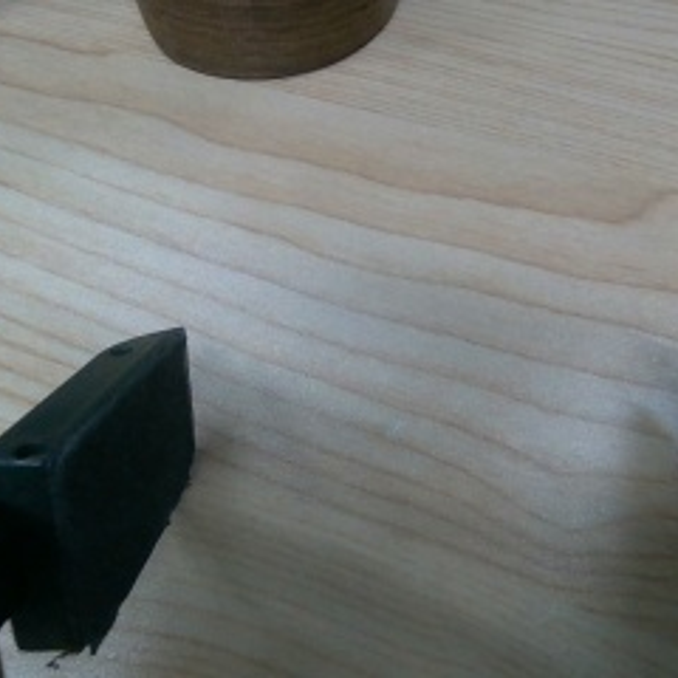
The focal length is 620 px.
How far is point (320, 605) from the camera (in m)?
0.091
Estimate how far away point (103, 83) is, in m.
0.143
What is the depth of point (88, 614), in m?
0.064
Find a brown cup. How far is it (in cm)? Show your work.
Position in the image: (235, 38)
Opposite edges: (156, 39), (368, 39)
Size in the image = 368 - 156 = 212 px
Actual size: about 4.9 cm
Depth = focal length * actual size / size in the image = 620 * 4.9 / 212 = 14.3 cm
